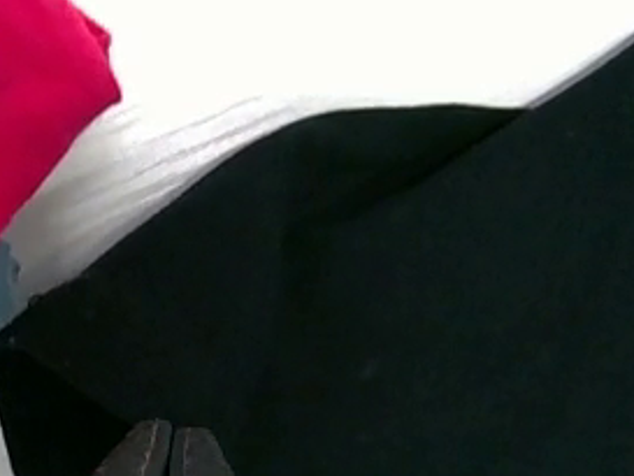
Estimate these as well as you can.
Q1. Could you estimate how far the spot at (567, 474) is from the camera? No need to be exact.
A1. ~0.23 m

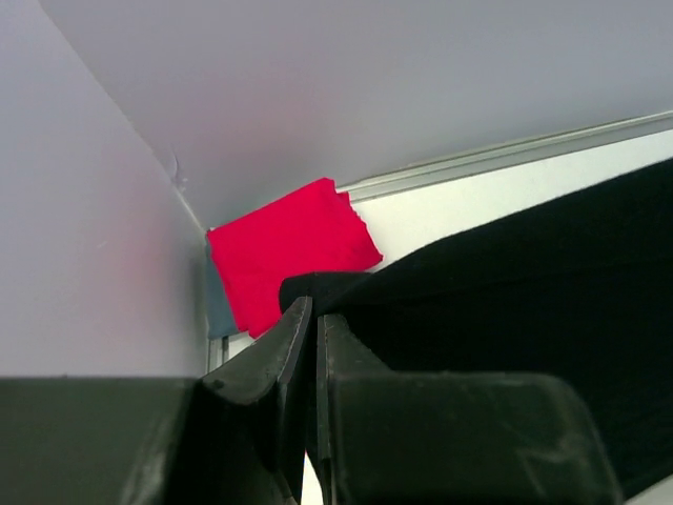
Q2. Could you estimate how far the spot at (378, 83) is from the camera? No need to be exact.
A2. ~0.64 m

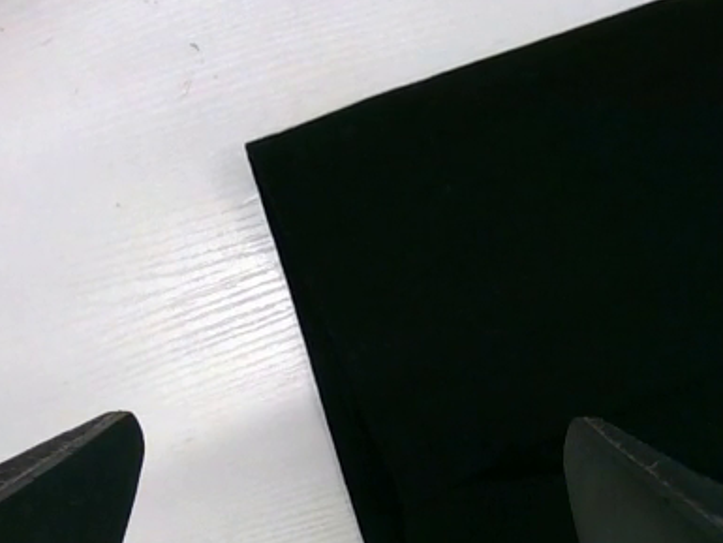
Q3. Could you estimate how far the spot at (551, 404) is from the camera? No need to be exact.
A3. ~0.30 m

